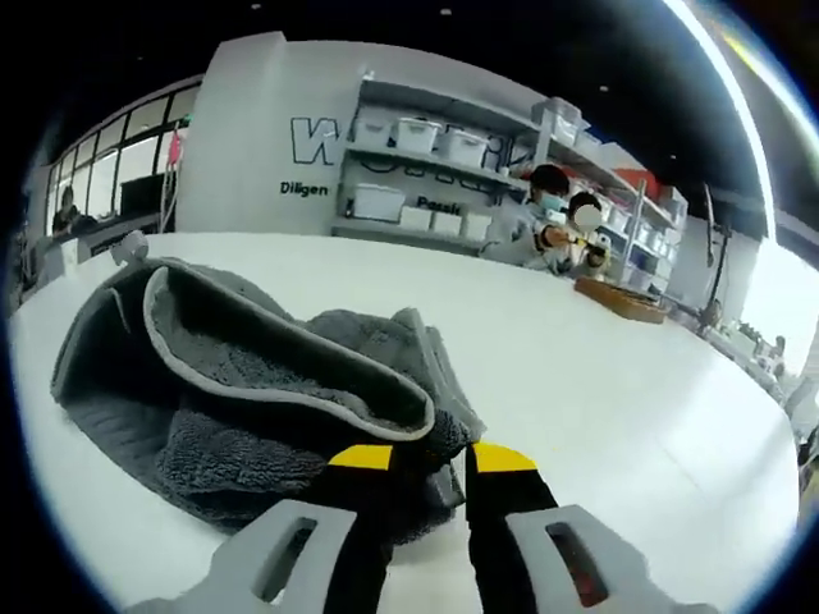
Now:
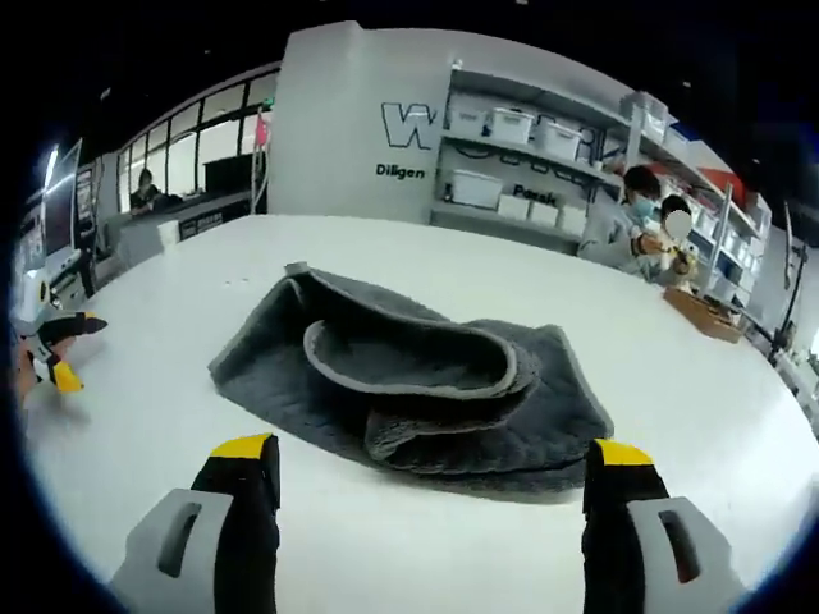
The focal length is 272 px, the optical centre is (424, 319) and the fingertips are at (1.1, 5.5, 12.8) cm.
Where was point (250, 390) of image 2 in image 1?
[88, 412]
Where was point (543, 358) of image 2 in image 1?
[385, 350]
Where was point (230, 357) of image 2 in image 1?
[65, 368]
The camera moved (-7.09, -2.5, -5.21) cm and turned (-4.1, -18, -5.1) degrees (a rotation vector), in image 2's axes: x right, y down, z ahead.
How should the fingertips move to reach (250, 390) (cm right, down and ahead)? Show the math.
In image 1: (88, 412)
Lens distortion: too large to triangulate
Depth ≈ 19.8 cm
Right of the camera ≈ -15.3 cm
Down from the camera ≈ 6.3 cm
Offset = (right, down, depth) − fingertips = (-15.3, 6.3, 19.8) − (1.1, 5.5, 12.8) = (-16.4, 0.8, 7.0) cm
Between the fingers? no
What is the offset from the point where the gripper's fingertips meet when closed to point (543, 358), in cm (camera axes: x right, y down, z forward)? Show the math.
In image 1: (385, 350)
Lens distortion: too large to triangulate
Depth ≈ 23.0 cm
Right of the camera ≈ 10.9 cm
Down from the camera ≈ 3.6 cm
Offset = (right, down, depth) − fingertips = (10.9, 3.6, 23.0) − (1.1, 5.5, 12.8) = (9.8, -1.9, 10.2) cm
Between the fingers? no
